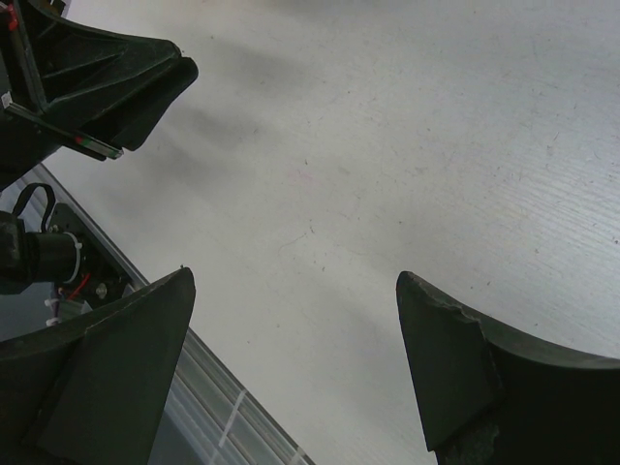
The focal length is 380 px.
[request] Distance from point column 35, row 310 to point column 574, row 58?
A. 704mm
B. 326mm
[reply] A.
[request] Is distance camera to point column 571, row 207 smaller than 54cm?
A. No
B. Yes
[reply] B.
